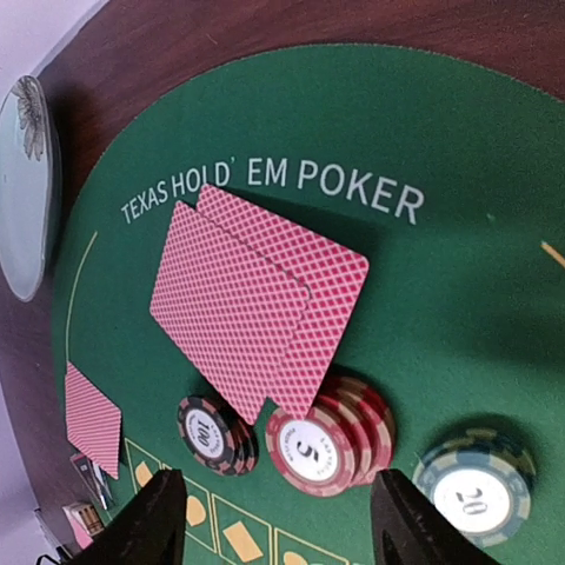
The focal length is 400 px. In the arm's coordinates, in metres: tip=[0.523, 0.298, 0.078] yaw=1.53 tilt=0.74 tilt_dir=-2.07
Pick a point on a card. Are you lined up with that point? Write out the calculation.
Card: at (227, 306)
Spot straight below the gripper: (361, 429)
Gap right in the picture ≈ -0.063 m
Gap up in the picture ≈ 0.036 m
Picture right, in the arm's axes = (cos(yaw), sin(yaw)) = (cos(1.53), sin(1.53)) = (0.041, 0.999)
Picture up, in the arm's axes = (-sin(yaw), cos(yaw)) = (-0.999, 0.041)
Move = gap right × picture right + gap up × picture up = -0.063 × (0.041, 0.999) + 0.036 × (-0.999, 0.041) = (-0.039, -0.061) m
New position = tip + move = (0.523, 0.298) + (-0.039, -0.061) = (0.484, 0.237) m
Distance to move = √((-0.039)² + (-0.061)²) = 0.072 m
Lined up (within 0.02 m)? 0.072 ≥ 0.02, so no
